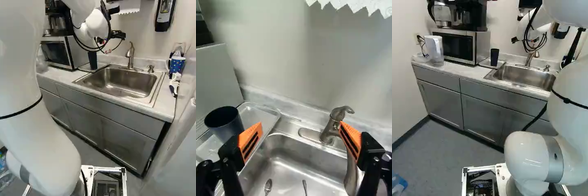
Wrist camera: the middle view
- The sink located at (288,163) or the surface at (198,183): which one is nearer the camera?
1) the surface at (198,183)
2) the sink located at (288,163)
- 1
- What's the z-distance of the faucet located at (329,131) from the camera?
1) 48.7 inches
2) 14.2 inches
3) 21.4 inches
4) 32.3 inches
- 2
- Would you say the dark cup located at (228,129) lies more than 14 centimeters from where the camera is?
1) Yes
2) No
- 1
